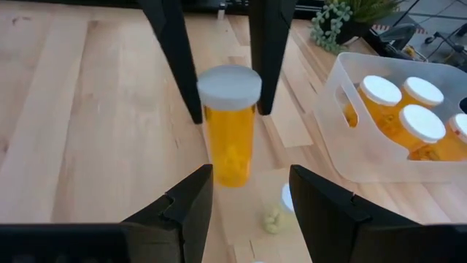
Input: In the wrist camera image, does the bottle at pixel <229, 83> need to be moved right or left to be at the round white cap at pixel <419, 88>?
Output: right
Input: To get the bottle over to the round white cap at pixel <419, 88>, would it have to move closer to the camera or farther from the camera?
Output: farther
